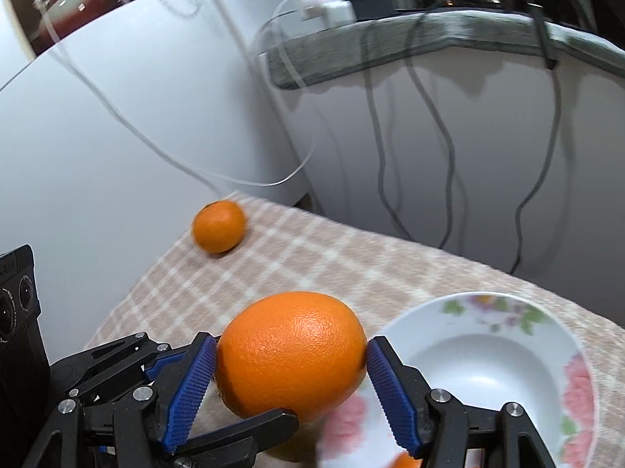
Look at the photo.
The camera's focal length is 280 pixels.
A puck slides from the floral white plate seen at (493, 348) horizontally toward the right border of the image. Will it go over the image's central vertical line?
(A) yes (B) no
(B) no
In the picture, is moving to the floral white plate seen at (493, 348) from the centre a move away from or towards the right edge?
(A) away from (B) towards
(B) towards
